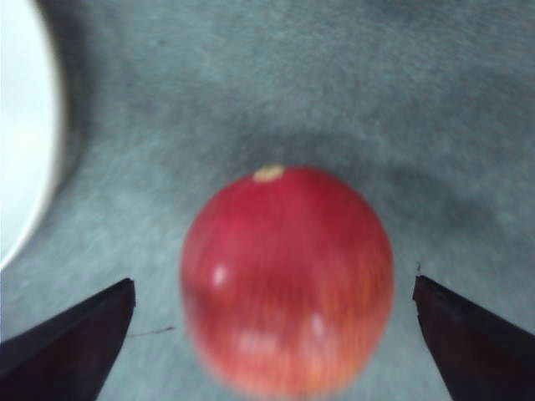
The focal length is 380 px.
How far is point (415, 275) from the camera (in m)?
0.172
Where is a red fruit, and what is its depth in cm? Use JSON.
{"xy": [287, 277], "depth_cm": 10.7}
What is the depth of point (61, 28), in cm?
18.5
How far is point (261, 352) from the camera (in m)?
0.107
